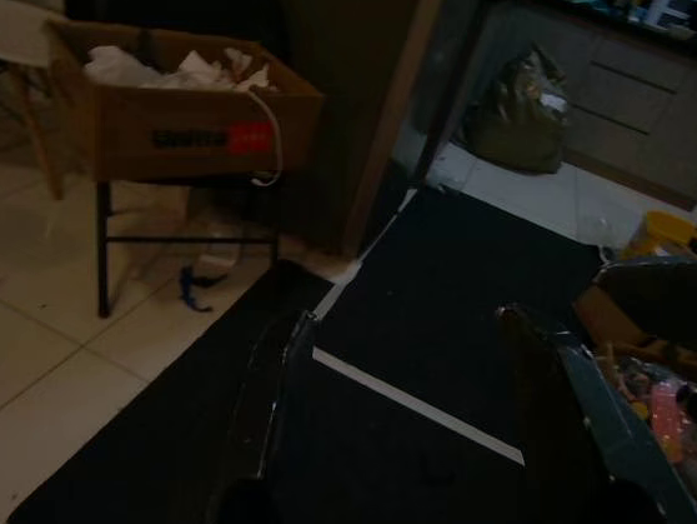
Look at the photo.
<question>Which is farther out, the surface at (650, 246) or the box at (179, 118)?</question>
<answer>the surface at (650, 246)</answer>
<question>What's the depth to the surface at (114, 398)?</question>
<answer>0.983 m</answer>
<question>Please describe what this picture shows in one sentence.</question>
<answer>The picture shows a dim indoor space in which dark gripper jaws extend over a black floor covering with white strips, with a cardboard box of crumpled white material on a stand to the left, a filled bag near cabinets at the back, and a container of assorted items to the right.</answer>
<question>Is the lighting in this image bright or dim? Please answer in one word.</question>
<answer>Dim</answer>
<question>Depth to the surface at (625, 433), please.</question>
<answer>0.068 m</answer>
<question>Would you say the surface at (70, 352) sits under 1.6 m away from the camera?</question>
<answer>yep</answer>
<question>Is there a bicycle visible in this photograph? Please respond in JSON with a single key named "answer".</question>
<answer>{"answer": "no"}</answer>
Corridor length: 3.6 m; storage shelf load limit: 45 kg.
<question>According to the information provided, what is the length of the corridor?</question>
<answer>The length of the corridor is 3.6 m.</answer>
